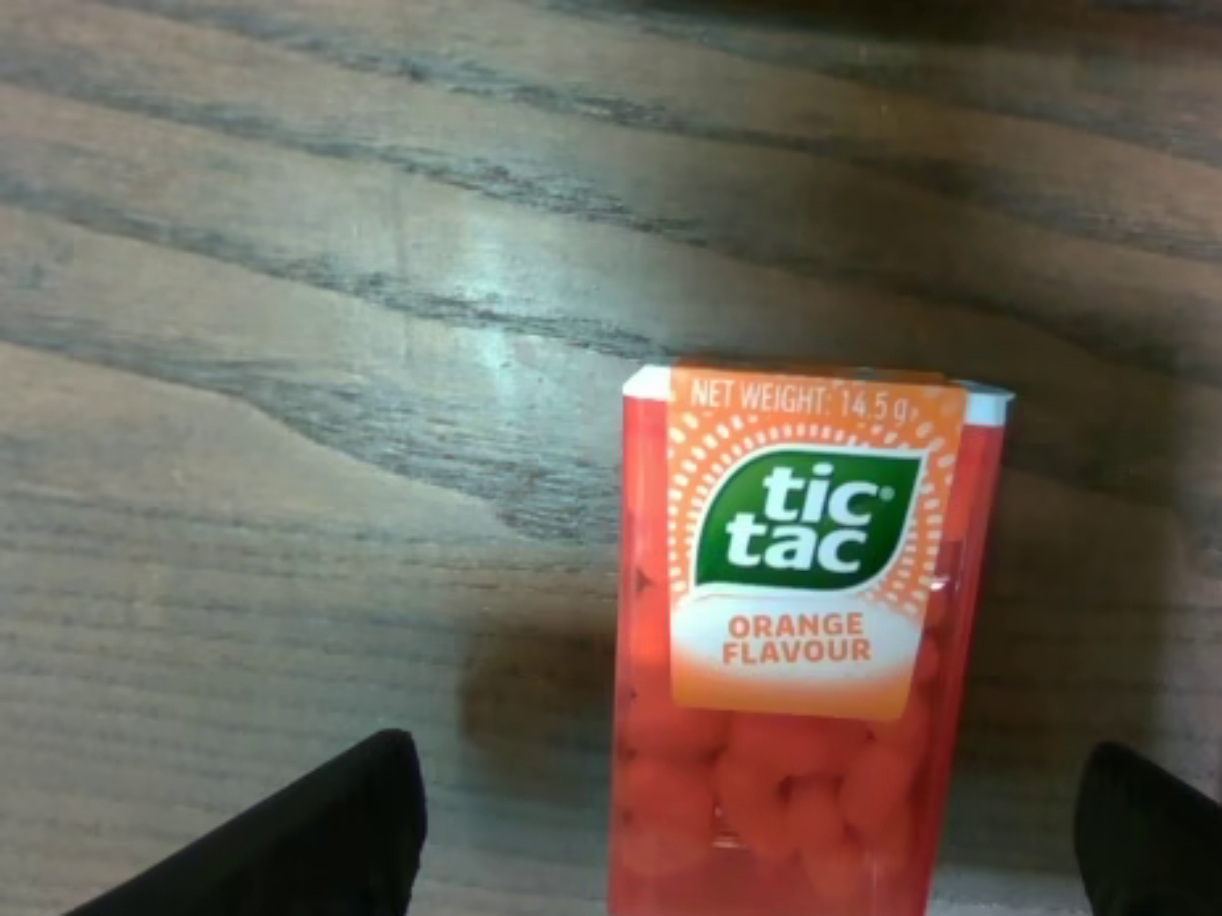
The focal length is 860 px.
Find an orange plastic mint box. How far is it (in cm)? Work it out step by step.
Position in the image: (811, 476)
Edges: (617, 645), (965, 661)
Span in the image = sqrt((965 - 617)**2 + (661 - 645)**2) = 348 px
Actual span ~ 3.6 cm
Depth = focal length * actual span / span in the image = 860 * 3.6 / 348 = 8.9 cm
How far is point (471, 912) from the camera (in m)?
0.11
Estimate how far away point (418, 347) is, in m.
0.10
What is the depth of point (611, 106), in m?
0.09
